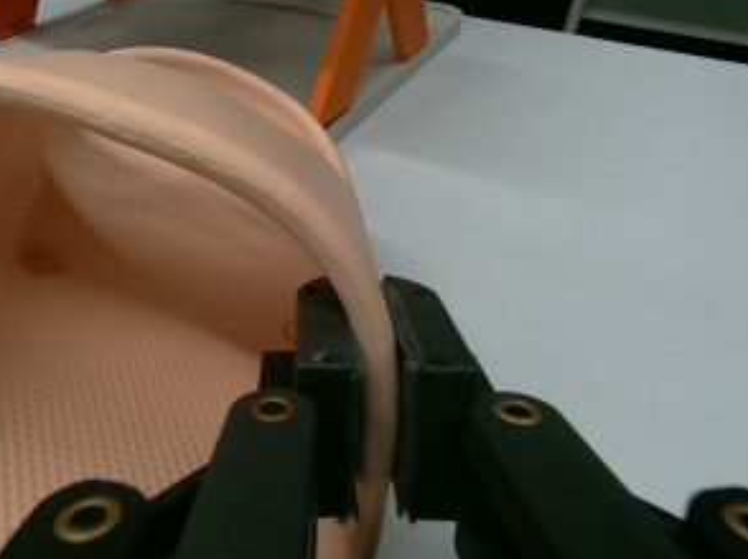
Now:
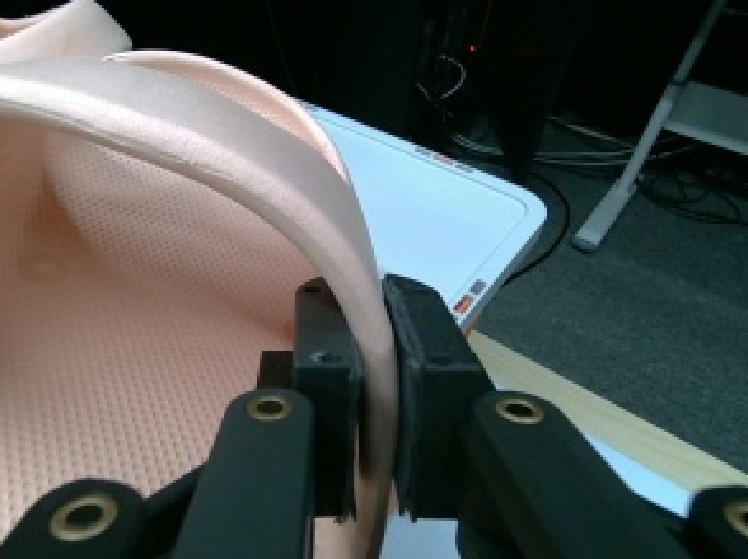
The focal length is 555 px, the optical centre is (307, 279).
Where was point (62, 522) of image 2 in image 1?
on the gripper
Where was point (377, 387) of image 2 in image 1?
moved
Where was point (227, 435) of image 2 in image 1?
on the gripper
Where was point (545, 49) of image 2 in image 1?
out of view
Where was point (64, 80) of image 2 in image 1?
moved
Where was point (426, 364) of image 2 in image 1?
on the gripper
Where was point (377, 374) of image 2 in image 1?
moved
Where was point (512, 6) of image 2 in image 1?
out of view
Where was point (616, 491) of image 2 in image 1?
on the gripper
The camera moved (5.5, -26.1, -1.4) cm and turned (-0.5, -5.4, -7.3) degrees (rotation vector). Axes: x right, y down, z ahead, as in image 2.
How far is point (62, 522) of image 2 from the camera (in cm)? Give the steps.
Same point in image 1: it moves with the camera, so can't triangulate
Depth by eye ≈ 5.5 cm
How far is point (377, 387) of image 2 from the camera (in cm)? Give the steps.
Same point in image 1: it moved, so can't triangulate
Depth by eye ≈ 8.3 cm
